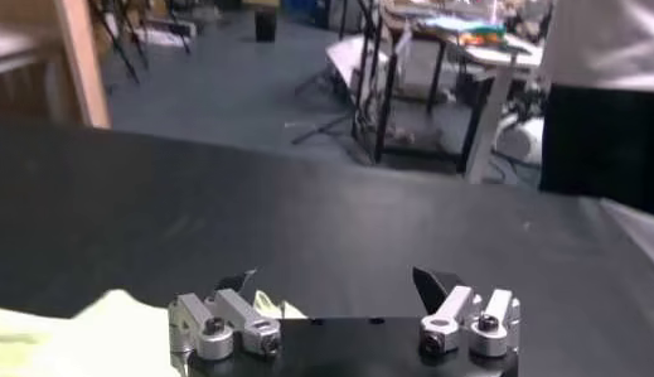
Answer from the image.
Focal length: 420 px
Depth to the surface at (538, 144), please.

242.0 centimeters

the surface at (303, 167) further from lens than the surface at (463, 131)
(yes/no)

no

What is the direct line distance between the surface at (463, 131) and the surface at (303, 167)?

264.6 centimeters

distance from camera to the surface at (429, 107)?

335.1 centimeters

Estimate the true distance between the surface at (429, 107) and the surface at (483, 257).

309.2 centimeters

